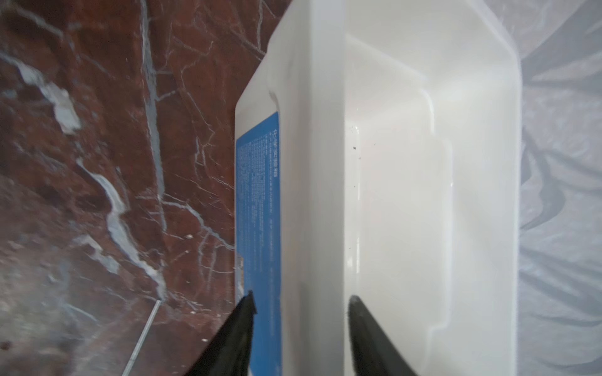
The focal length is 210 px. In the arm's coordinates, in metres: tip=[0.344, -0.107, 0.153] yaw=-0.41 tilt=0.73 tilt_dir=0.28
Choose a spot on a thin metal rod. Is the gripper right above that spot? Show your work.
Thin metal rod: at (157, 303)
Spot straight below the gripper: (283, 297)
Gap right in the image ≈ -0.049 m
Gap up in the image ≈ -0.048 m
Image right, in the arm's axes = (cos(yaw), sin(yaw)) = (cos(-0.41), sin(-0.41)) = (0.917, -0.399)
Image up, in the arm's axes = (-sin(yaw), cos(yaw)) = (0.399, 0.917)
Move = gap right × image right + gap up × image up = -0.049 × (0.917, -0.399) + (-0.048) × (0.399, 0.917) = (-0.064, -0.024) m
New position = tip + move = (0.344, -0.107) + (-0.064, -0.024) = (0.280, -0.131) m
Length of the move = √((-0.064)² + (-0.024)²) = 0.068 m
Lined up (within 0.02 m)? 0.068 ≥ 0.02, so no
